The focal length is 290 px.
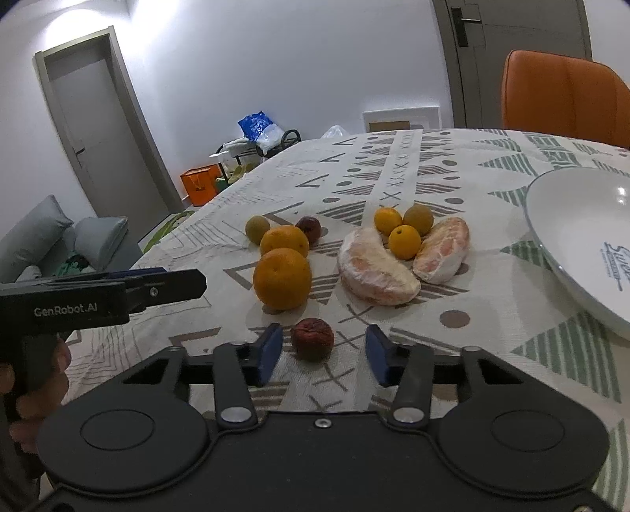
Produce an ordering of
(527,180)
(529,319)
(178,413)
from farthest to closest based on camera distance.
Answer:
1. (527,180)
2. (529,319)
3. (178,413)

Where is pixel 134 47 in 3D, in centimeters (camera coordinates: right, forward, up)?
(-168.6, 167.5, 190.0)

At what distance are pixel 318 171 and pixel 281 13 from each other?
166.5 centimetres

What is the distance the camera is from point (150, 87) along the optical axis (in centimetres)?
198.5

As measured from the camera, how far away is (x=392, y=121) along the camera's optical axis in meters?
1.529

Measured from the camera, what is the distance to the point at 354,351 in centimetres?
16.6

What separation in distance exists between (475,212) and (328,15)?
1.695 meters

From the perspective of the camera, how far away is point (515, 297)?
0.158 m

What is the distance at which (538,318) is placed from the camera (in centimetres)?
14.1

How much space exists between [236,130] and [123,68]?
4.299 ft

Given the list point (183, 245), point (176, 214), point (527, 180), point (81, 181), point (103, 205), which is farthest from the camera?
point (176, 214)

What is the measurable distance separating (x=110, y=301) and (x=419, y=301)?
0.585 feet

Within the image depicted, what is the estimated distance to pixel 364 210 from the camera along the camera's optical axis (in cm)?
27.6

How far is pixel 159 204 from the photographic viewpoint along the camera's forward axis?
2.489 m

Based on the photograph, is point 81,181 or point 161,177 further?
point 161,177

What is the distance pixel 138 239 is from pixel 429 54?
2683 mm

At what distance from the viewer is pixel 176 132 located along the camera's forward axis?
7.358 feet

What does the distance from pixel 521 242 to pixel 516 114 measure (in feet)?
1.638

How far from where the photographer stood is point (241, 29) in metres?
1.449

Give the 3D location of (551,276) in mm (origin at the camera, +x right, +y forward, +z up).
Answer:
(158, 159, -11)

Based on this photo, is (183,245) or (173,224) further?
(173,224)

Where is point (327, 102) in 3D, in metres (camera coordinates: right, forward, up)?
(0.022, 1.636, 0.977)
